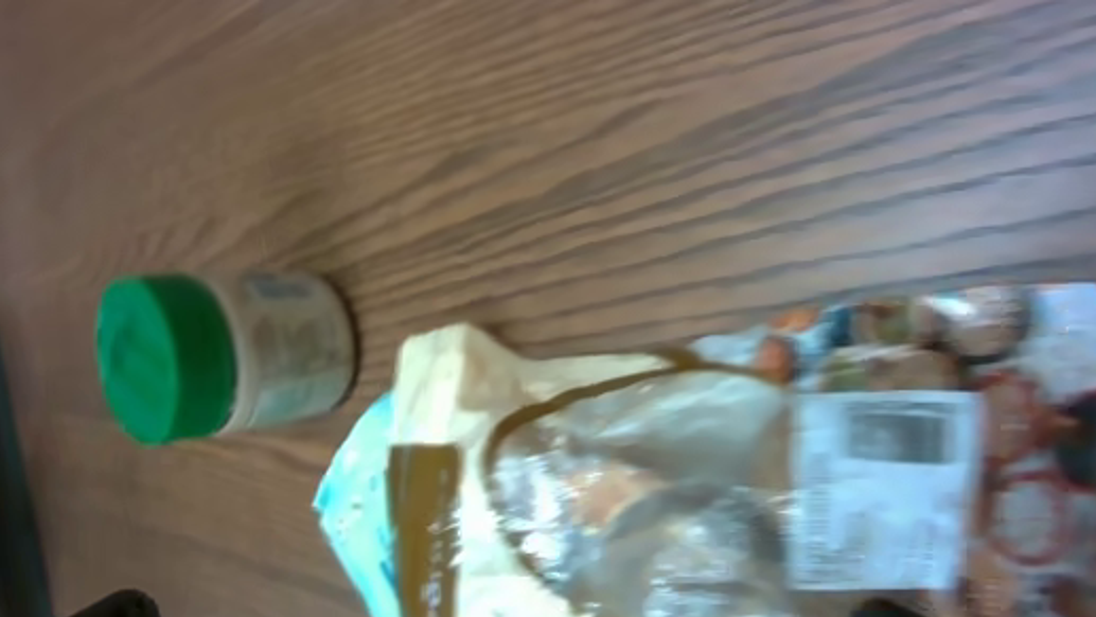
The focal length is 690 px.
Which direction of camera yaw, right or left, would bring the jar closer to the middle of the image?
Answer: left
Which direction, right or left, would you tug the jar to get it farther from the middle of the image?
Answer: left
